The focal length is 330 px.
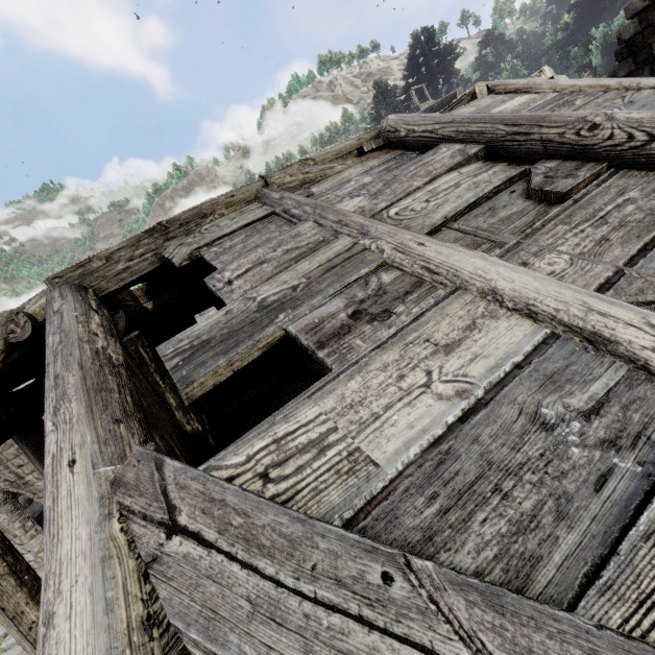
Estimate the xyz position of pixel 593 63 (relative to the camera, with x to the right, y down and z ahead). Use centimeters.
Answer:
(2244, -2230, 2794)

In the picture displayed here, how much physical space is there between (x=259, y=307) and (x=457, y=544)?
1.90 metres

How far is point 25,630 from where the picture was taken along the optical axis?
357 cm

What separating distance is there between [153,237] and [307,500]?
3.48 m

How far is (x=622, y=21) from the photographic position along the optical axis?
2752cm

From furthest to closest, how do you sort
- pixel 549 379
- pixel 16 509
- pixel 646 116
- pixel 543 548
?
pixel 16 509 > pixel 646 116 > pixel 549 379 > pixel 543 548

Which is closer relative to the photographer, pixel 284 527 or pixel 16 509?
pixel 284 527

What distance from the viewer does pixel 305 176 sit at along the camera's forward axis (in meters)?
4.25

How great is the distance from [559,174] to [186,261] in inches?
141

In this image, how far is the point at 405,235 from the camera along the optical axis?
259 centimetres

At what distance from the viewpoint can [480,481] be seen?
129 centimetres

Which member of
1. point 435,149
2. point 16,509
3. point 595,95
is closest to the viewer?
point 435,149

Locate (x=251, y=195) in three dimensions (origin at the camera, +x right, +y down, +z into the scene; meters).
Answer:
(-0.93, -1.63, 4.12)

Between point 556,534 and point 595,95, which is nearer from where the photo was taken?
point 556,534

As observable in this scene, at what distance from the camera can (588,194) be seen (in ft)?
8.50

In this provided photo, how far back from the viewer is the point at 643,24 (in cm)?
878

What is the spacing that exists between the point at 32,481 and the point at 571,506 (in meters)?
20.6

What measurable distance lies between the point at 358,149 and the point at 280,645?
16.5 feet

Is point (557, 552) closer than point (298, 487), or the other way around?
point (557, 552)

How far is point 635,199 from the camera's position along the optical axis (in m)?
2.40

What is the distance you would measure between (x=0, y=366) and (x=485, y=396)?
4.61 metres

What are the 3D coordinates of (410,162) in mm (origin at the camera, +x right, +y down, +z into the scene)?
(935, -1870, 3758)

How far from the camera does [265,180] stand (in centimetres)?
413
